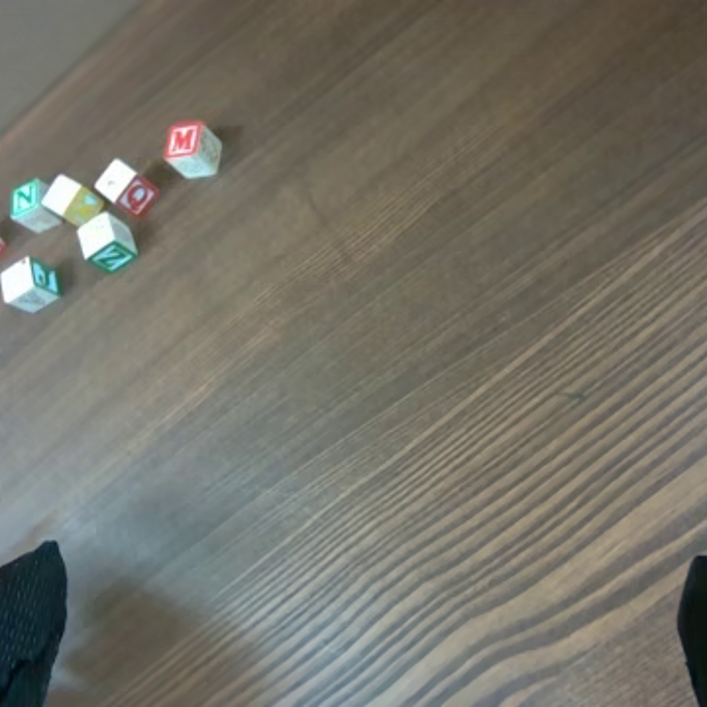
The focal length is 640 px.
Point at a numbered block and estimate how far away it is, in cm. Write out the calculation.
Pixel: (193, 146)
Edges: (165, 150), (220, 150)
Size in the image = 220 - 165 = 55 px
Actual size: about 4.1 cm
Distance from the camera = focal length * actual size / size in the image = 640 * 4.1 / 55 = 47.7 cm
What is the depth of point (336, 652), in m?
0.37
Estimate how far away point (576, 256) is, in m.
0.39
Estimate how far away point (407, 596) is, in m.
0.37
